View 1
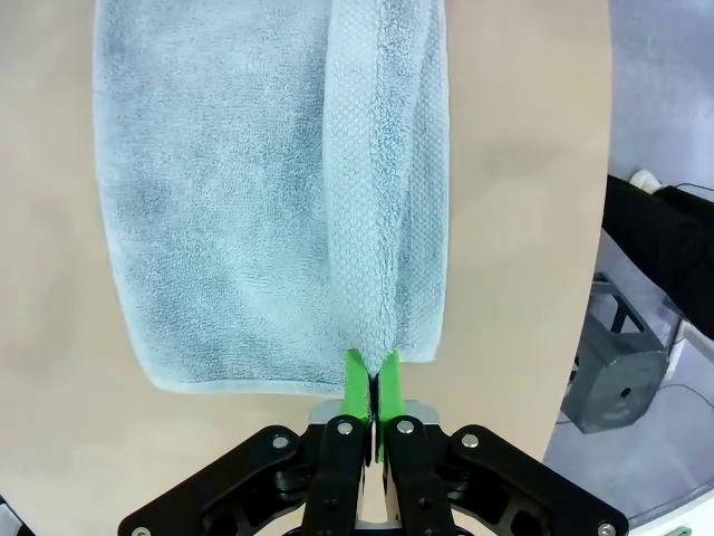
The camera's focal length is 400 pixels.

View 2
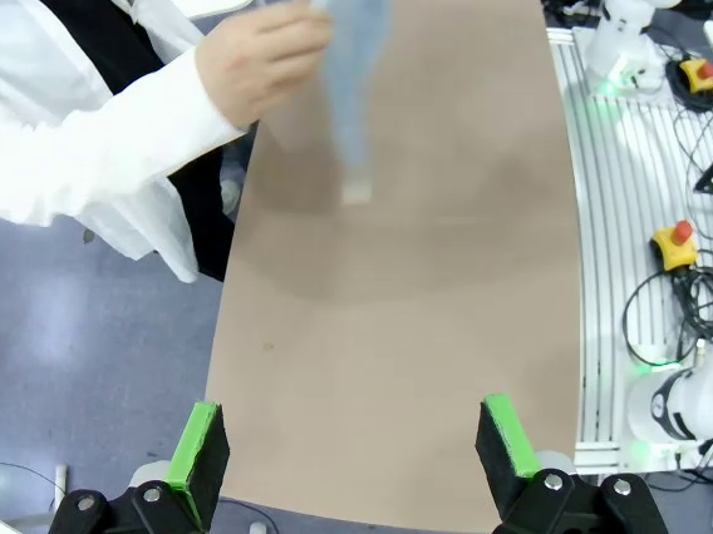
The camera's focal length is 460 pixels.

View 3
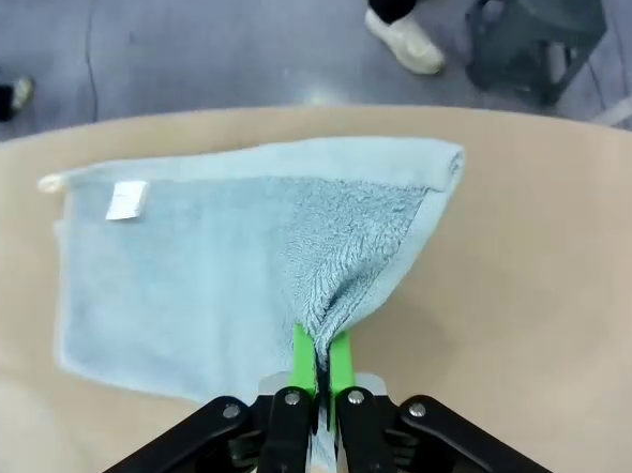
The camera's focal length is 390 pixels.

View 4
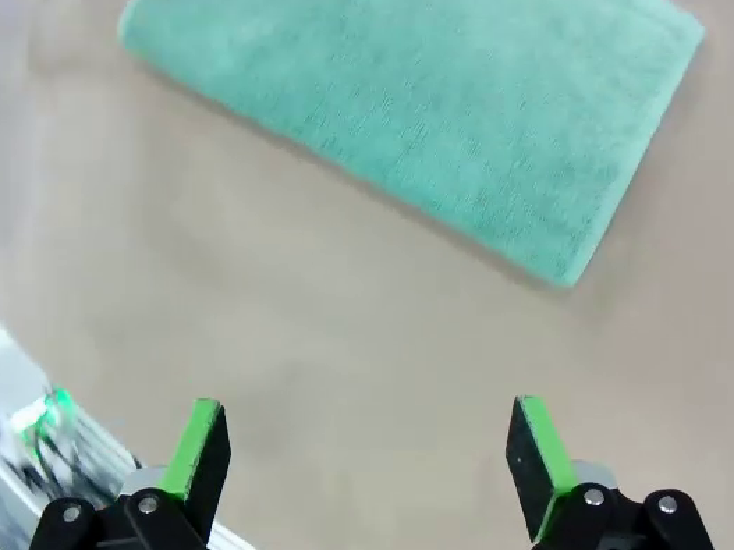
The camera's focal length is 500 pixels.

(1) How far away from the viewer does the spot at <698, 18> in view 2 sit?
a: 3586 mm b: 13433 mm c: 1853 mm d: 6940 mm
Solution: c: 1853 mm
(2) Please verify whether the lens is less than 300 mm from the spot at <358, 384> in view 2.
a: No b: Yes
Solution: a: No
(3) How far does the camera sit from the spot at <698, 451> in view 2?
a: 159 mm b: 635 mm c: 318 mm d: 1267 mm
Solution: b: 635 mm
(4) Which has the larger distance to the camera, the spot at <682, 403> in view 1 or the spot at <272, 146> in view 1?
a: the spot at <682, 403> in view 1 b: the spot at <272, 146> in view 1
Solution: a: the spot at <682, 403> in view 1
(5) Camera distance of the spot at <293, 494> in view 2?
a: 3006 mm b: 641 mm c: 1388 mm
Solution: b: 641 mm
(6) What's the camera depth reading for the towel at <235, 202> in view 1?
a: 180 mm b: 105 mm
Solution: a: 180 mm
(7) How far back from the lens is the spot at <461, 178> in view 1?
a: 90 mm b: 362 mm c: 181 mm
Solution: c: 181 mm
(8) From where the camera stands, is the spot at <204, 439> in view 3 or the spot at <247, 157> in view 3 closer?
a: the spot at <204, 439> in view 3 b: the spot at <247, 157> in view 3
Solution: a: the spot at <204, 439> in view 3
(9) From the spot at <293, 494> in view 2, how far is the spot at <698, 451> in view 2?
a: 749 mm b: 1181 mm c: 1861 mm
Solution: a: 749 mm
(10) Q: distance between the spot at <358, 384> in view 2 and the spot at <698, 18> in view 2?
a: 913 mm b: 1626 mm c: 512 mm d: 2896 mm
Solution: d: 2896 mm
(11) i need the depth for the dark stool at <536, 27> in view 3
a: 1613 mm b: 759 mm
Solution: b: 759 mm
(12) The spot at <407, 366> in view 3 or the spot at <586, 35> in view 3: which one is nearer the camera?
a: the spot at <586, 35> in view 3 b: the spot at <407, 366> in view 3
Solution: b: the spot at <407, 366> in view 3
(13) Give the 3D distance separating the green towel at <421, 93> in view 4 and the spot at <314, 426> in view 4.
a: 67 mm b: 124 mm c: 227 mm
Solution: c: 227 mm
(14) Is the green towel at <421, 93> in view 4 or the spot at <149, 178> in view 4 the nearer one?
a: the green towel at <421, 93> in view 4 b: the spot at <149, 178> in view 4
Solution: a: the green towel at <421, 93> in view 4
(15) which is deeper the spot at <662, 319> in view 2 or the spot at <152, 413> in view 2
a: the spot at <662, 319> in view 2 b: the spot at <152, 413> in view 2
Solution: b: the spot at <152, 413> in view 2
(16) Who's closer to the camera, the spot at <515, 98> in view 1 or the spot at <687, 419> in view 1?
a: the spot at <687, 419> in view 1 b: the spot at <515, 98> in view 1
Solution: b: the spot at <515, 98> in view 1
